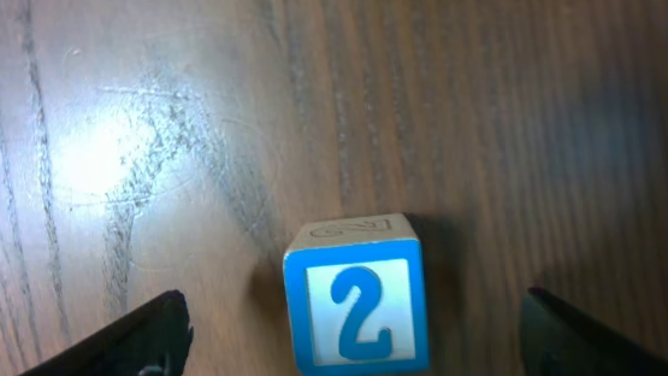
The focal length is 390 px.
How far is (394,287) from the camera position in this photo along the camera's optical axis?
0.083m

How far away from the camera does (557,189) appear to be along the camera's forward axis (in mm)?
108

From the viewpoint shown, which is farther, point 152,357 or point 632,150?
point 632,150

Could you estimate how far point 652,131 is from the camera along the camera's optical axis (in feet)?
0.344

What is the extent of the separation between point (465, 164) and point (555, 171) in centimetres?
2.6

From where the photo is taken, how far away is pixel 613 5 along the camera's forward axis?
0.335ft

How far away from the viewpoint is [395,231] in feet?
0.291

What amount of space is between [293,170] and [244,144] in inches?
0.62

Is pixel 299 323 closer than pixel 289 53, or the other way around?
pixel 299 323

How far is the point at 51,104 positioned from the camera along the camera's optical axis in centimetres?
11.6

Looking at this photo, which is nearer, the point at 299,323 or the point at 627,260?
the point at 299,323

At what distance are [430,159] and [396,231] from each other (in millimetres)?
31

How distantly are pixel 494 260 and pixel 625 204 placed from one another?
40 millimetres

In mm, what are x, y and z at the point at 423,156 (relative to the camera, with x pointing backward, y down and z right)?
(-110, -9, 25)

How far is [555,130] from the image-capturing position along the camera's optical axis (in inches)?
4.20

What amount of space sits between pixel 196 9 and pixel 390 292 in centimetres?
9.3

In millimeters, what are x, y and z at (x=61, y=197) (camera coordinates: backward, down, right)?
(-119, 3, -81)

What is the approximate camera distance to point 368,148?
11.1 centimetres

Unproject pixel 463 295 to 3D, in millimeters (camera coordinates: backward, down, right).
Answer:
(-113, 31, 38)

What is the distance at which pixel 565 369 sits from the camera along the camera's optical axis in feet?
0.255

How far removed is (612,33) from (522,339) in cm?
8.6
